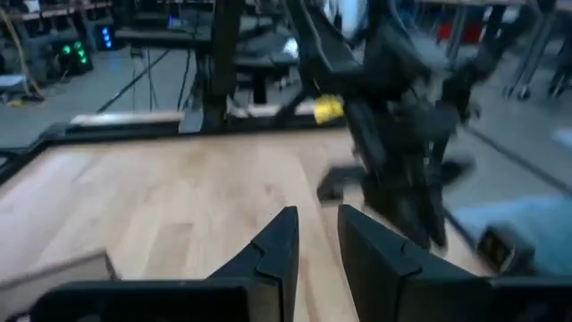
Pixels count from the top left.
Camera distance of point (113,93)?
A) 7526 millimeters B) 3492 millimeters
B) 3492 millimeters
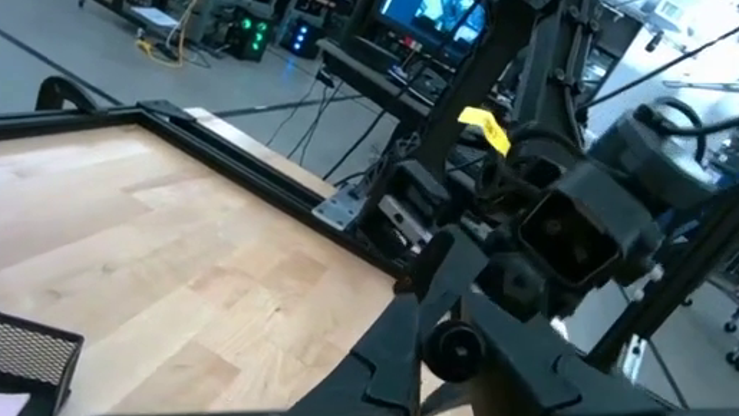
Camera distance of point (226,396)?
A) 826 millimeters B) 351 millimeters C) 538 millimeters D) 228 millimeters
B) 351 millimeters
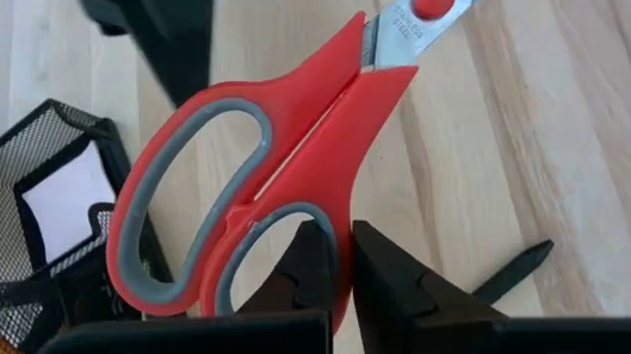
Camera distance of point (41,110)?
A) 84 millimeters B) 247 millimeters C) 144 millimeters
B) 247 millimeters
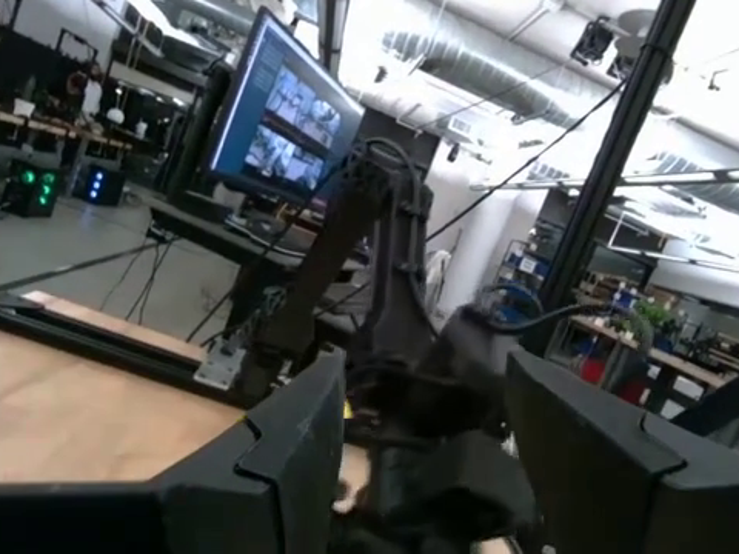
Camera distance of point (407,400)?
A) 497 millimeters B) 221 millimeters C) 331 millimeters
C) 331 millimeters
